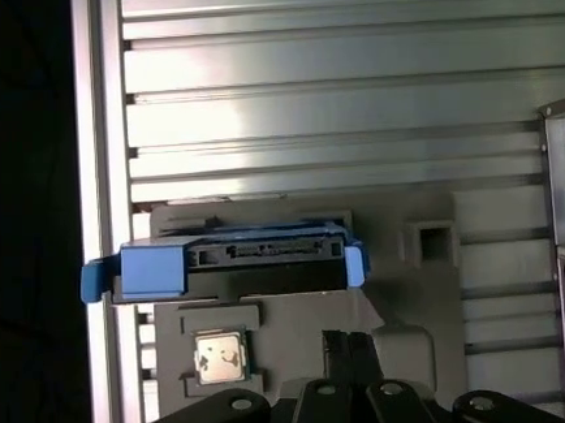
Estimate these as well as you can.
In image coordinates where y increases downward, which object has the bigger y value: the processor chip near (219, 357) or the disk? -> the processor chip
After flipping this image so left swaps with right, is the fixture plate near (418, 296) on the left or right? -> left
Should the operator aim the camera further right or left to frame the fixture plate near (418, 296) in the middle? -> right
